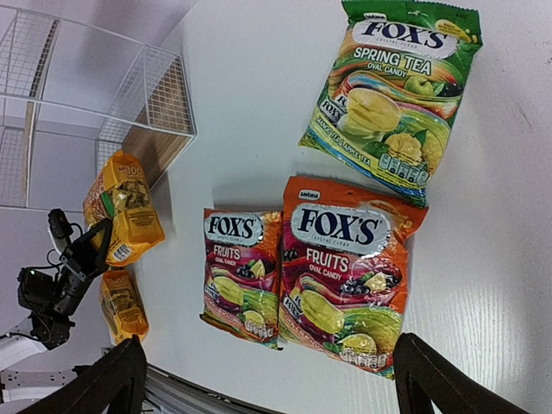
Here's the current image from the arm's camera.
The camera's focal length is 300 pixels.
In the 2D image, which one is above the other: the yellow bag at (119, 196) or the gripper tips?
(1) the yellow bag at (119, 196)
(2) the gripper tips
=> (1) the yellow bag at (119, 196)
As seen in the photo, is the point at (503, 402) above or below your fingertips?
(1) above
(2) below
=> (2) below
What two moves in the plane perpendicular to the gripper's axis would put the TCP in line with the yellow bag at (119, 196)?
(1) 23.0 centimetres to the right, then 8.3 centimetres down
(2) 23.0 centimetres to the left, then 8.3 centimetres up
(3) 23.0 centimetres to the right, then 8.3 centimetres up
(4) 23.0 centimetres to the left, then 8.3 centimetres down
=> (4) 23.0 centimetres to the left, then 8.3 centimetres down
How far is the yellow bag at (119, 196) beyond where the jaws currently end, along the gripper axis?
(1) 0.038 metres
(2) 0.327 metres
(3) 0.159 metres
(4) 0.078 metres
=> (2) 0.327 metres
